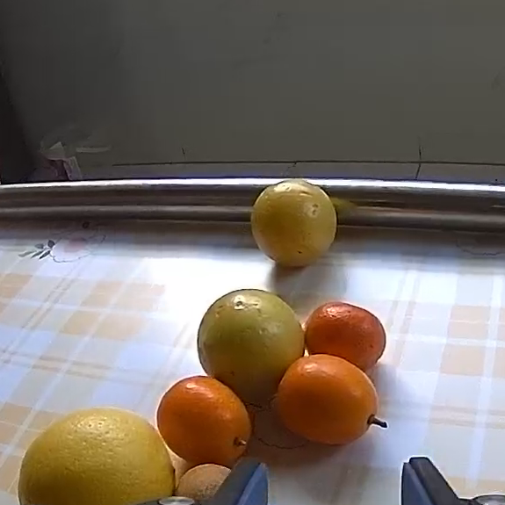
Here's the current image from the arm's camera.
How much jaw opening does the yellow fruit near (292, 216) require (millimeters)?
approx. 45 mm
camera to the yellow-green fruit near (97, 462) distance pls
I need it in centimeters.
approx. 21.1 cm
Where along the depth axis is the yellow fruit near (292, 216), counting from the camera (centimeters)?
approx. 34.4 cm
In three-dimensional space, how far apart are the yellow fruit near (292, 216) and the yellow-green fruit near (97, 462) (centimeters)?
approx. 17.8 cm
